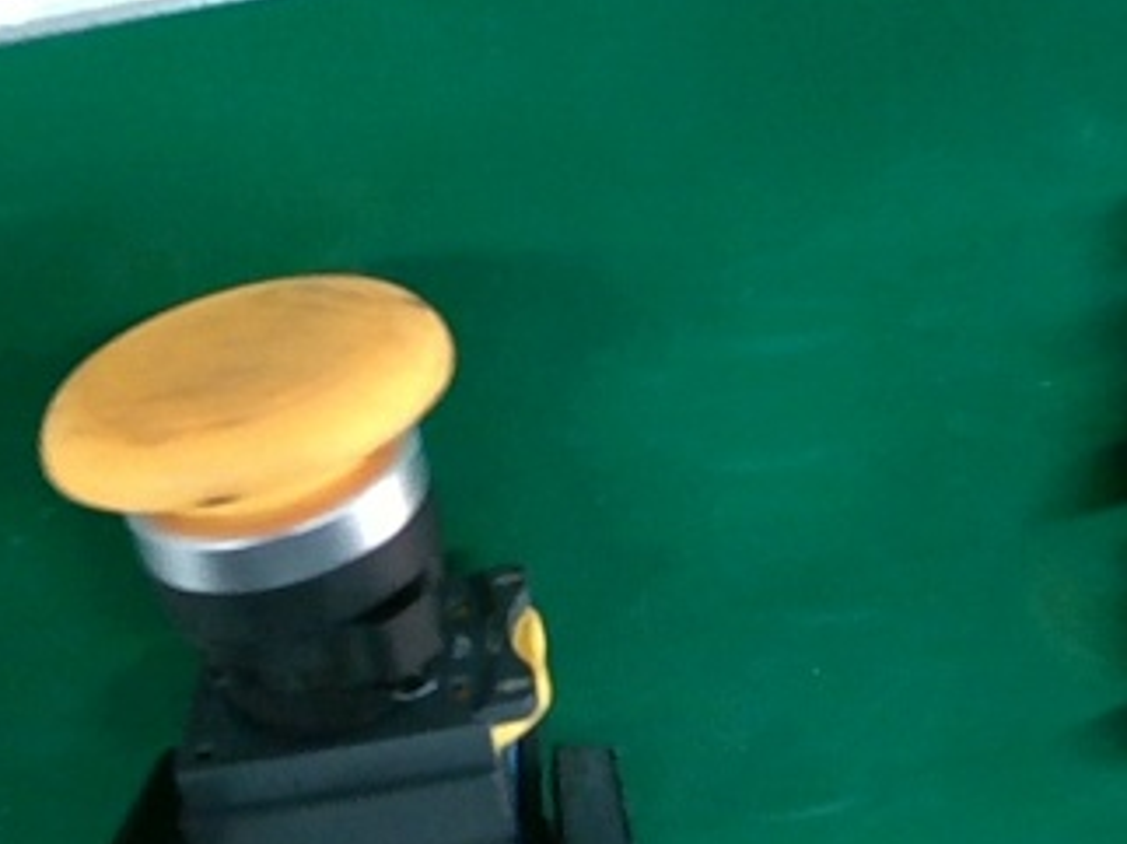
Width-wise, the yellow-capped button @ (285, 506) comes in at 3.9 centimeters.
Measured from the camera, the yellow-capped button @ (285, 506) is 12.3 centimeters away.
